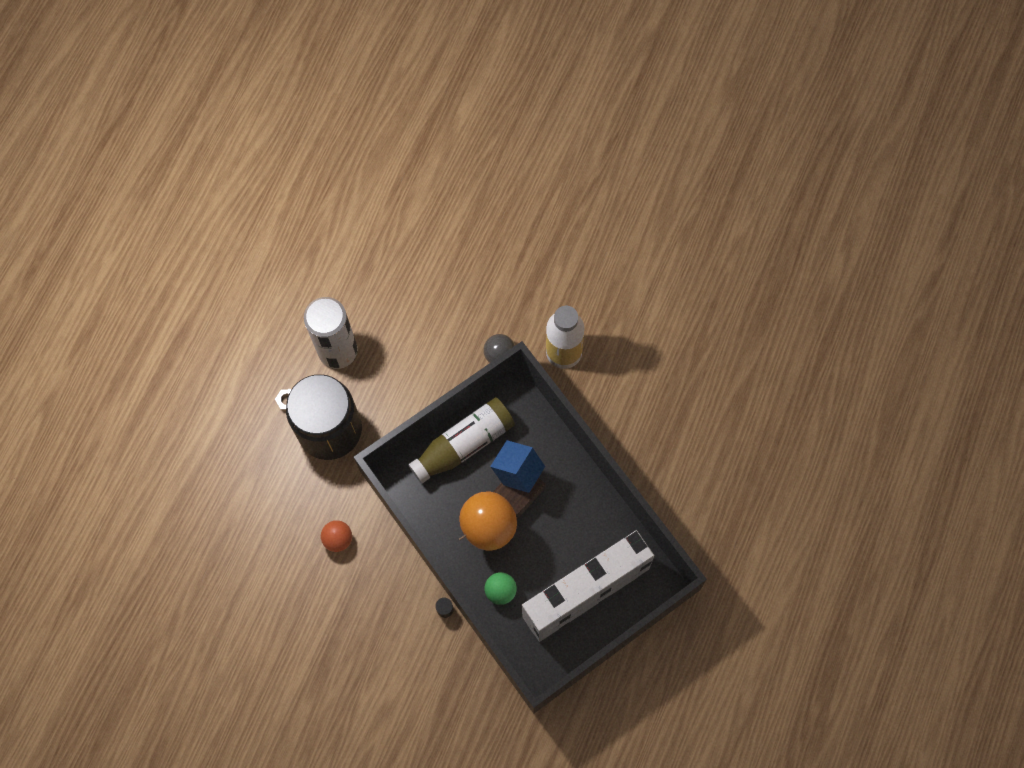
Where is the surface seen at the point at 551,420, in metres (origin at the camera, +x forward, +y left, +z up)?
(1.941, -0.052, -0.048)

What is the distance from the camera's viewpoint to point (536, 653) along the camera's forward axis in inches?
72.77

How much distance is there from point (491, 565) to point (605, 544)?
147 mm

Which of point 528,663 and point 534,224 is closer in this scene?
point 528,663

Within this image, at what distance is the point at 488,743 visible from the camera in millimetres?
1818

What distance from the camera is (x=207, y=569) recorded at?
1890 mm

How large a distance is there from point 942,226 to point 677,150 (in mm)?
374

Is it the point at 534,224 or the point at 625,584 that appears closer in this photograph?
the point at 625,584

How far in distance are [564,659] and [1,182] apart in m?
1.015

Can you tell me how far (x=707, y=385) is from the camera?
1.956 meters

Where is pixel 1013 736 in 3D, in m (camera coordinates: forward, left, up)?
(1.812, -0.611, -0.429)

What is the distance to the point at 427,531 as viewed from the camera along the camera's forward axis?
189.8 centimetres

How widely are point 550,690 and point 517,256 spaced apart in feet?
1.950

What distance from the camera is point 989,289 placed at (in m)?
1.992

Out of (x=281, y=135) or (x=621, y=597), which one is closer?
(x=621, y=597)

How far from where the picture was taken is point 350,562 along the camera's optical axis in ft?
6.202

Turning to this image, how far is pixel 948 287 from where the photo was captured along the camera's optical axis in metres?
1.994
